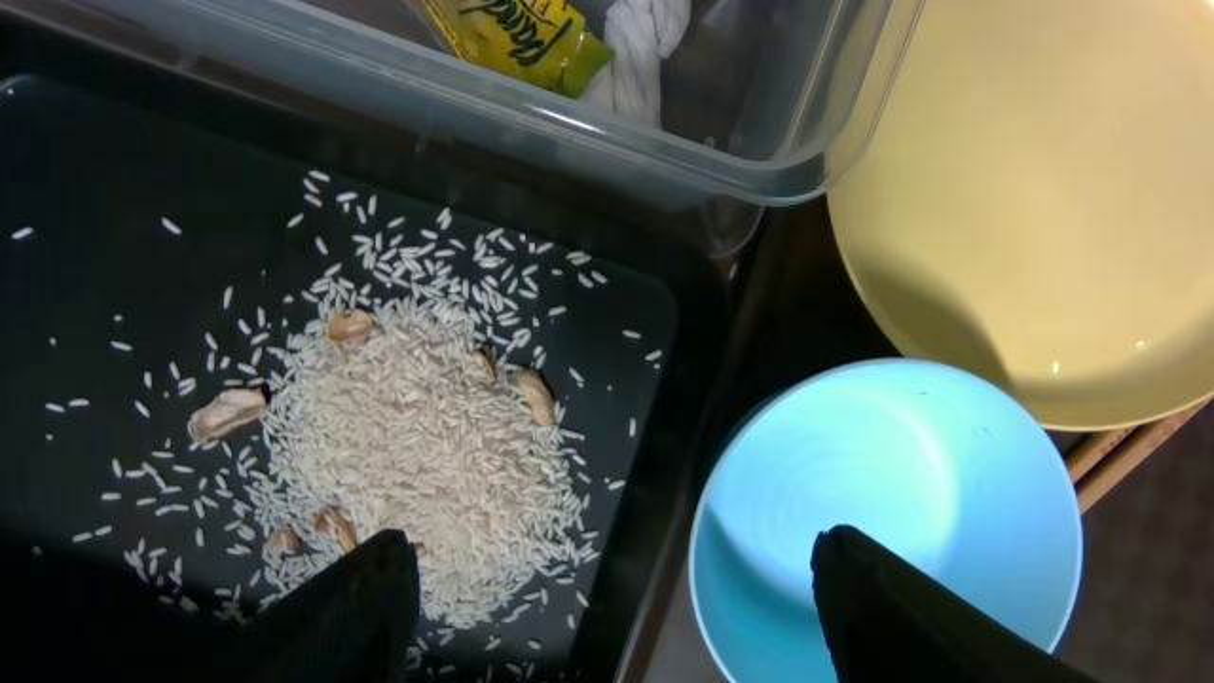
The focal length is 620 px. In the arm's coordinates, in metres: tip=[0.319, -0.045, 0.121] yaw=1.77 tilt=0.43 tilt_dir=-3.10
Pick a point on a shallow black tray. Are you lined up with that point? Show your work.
Shallow black tray: pixel (406, 171)
Going straight down, the gripper lands at: (584, 424)
Offset right in the picture ≈ -0.062 m
Offset up in the picture ≈ 0.088 m
Picture right, in the arm's axes = (cos(yaw), sin(yaw)) = (cos(1.77), sin(1.77)) = (-0.198, 0.980)
Picture up, in the arm's axes = (-sin(yaw), cos(yaw)) = (-0.980, -0.198)
Move = offset right * picture right + offset up * picture up = -0.062 * (-0.198, 0.980) + 0.088 * (-0.980, -0.198) = (-0.074, -0.078) m
Goal = tip + move = (0.319, -0.045) + (-0.074, -0.078) = (0.245, -0.123) m
Length of the move = sqrt((-0.074)^2 + (-0.078)^2) = 0.108 m
Lined up (within 0.02 m)? 0.108 >= 0.02, so no
